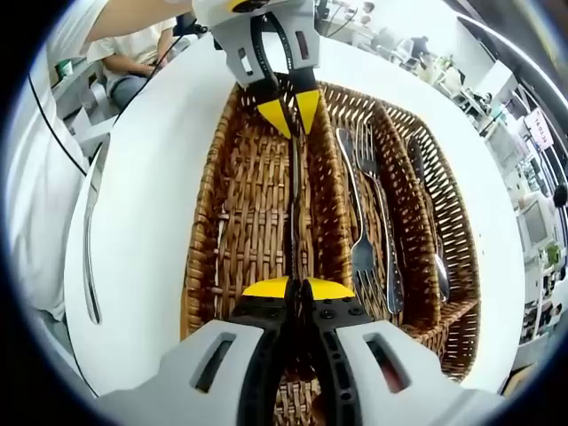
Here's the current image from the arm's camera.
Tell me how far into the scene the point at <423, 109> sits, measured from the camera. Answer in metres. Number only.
0.366
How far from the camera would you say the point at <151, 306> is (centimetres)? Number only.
9.6
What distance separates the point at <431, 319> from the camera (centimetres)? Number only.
9.5
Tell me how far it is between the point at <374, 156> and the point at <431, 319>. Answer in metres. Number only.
0.177
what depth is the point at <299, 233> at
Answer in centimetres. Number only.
14.5
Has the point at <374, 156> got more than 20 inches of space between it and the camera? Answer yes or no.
No.
